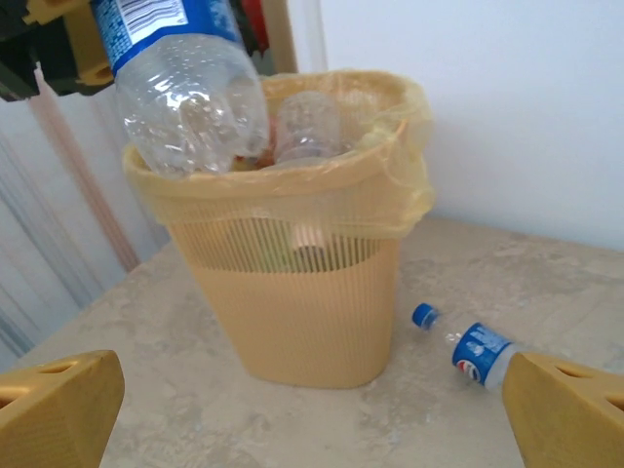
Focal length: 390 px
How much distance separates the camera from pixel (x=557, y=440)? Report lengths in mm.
75 mm
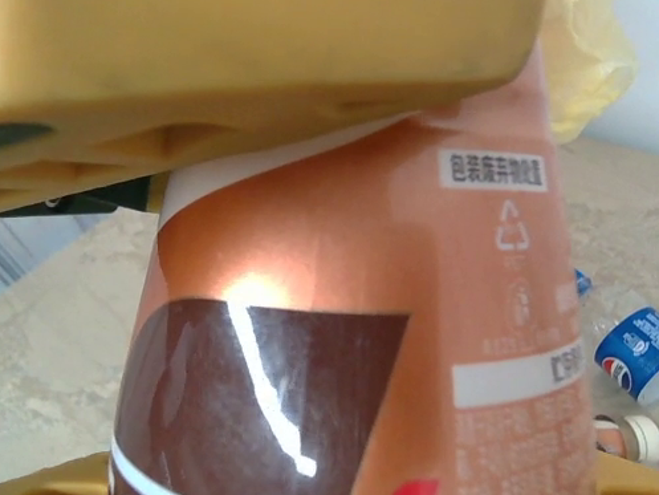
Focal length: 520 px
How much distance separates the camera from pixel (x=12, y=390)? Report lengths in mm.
498 mm
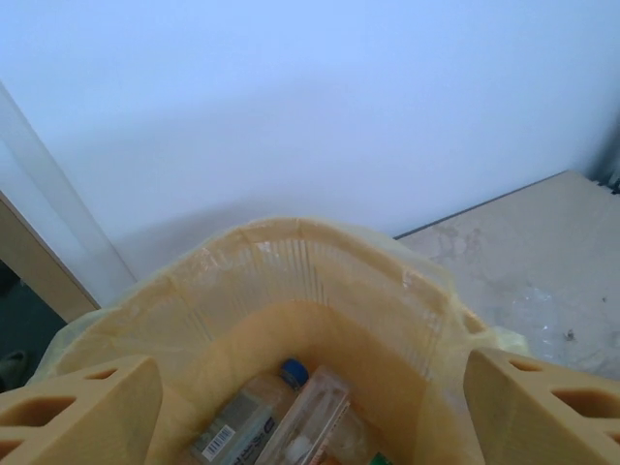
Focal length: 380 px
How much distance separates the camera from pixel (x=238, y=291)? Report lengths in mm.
333 mm
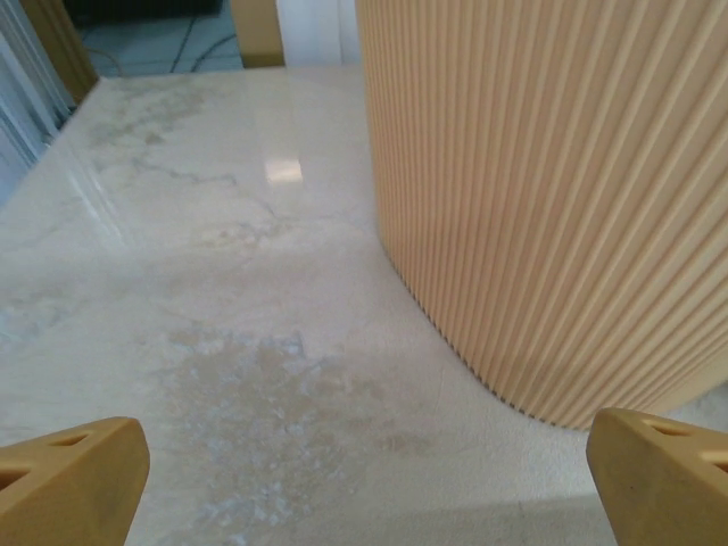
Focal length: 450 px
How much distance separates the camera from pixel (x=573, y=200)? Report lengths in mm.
115 mm
